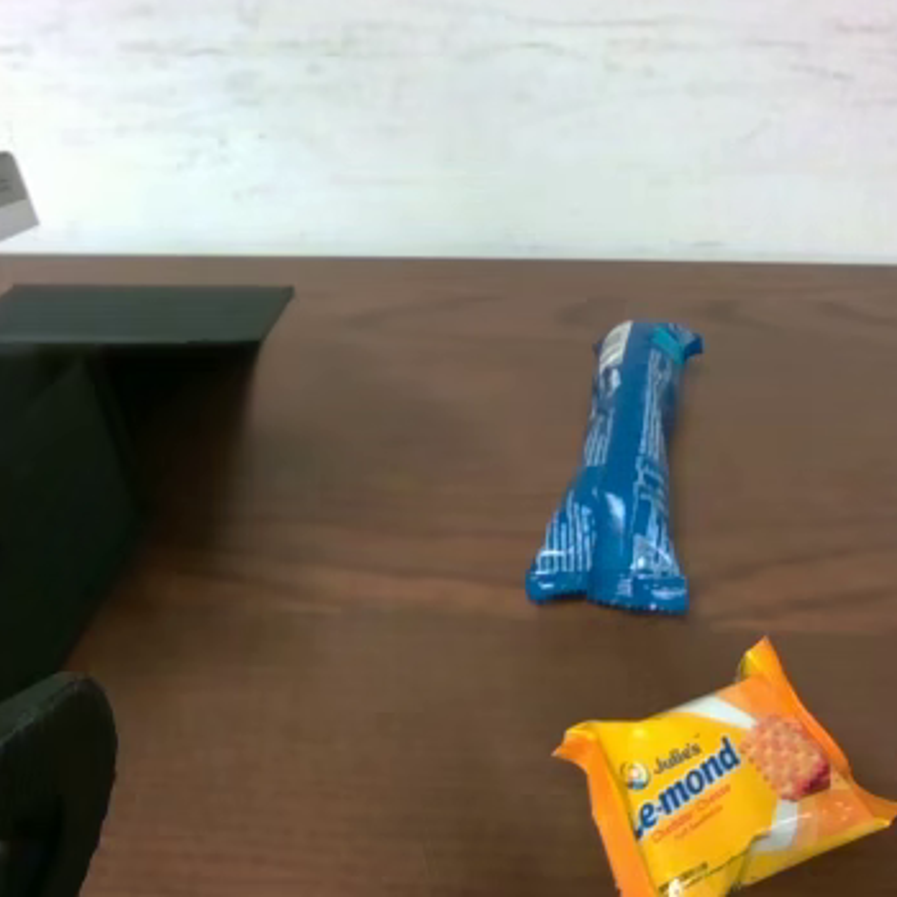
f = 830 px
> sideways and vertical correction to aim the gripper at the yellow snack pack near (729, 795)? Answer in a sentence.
The planar move that aligns the end effector with the yellow snack pack near (729, 795) is 0.064 m right and 0.117 m down.
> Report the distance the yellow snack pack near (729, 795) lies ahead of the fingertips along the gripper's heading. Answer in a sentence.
The yellow snack pack near (729, 795) lies ahead of the gripper tips, along the gripper axis, by 0.097 m.
